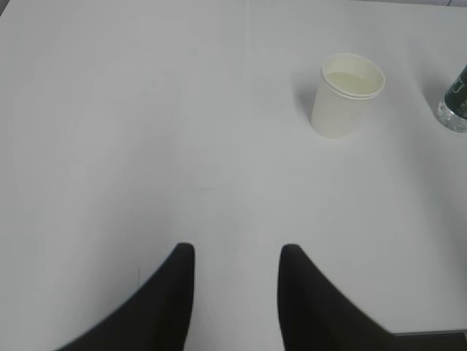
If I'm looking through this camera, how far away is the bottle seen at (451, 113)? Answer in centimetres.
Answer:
47.6 cm
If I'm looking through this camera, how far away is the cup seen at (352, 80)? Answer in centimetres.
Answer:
44.7 cm
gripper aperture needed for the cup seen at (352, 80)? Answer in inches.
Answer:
2.4 in
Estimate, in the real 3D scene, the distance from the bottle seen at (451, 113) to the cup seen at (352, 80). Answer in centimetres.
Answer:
14.6 cm
